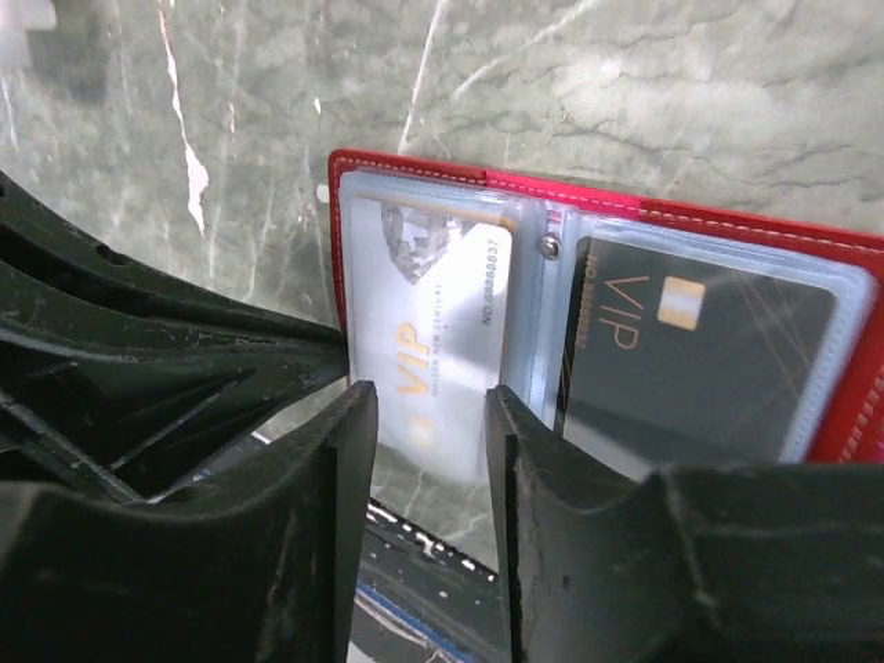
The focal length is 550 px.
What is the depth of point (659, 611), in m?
0.038
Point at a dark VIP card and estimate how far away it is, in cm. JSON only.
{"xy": [692, 352], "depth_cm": 12.2}
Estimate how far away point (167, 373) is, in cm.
16.1
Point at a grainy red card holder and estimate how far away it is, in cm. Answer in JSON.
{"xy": [851, 431], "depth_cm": 11.4}
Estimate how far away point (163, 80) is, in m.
0.221
